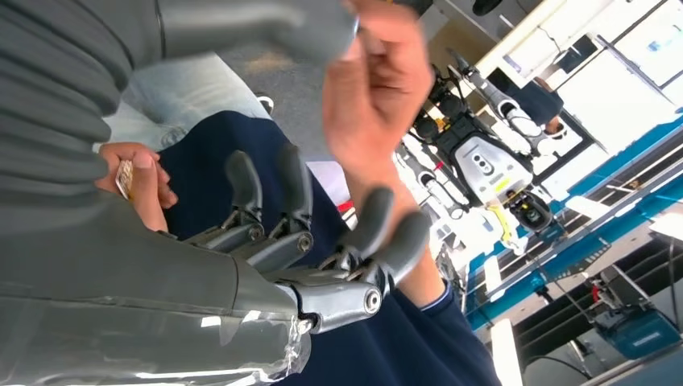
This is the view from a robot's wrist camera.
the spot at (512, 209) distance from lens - 181.9 cm
